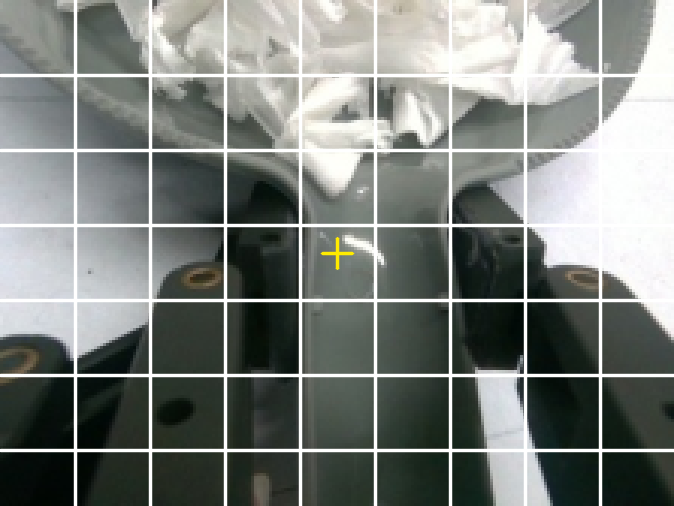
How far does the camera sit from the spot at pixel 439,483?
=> 3.0 inches.
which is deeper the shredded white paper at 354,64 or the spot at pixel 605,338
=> The shredded white paper at 354,64.
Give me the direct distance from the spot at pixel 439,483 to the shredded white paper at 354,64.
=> 3.5 inches.
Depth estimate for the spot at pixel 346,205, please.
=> 3.9 inches.
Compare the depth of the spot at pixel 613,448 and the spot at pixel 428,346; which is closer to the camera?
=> The spot at pixel 613,448.
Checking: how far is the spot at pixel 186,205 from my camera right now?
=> 4.0 inches.
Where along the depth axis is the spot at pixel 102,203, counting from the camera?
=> 3.8 inches.
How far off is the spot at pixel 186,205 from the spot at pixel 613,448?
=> 3.5 inches.
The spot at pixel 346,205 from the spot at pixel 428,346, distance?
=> 1.4 inches.
